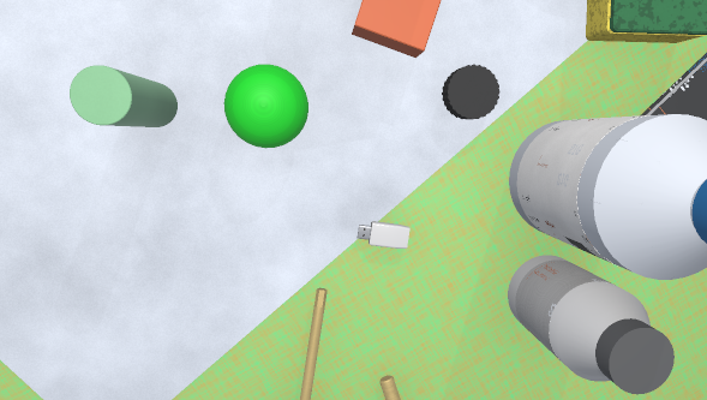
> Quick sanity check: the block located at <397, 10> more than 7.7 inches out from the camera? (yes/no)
yes
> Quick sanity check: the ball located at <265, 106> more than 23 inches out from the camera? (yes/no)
no
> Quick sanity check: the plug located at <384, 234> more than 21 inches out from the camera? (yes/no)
no
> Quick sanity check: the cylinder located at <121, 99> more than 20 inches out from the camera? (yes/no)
no
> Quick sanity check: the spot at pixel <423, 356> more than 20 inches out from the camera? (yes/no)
no
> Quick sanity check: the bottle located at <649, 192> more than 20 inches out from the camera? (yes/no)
no
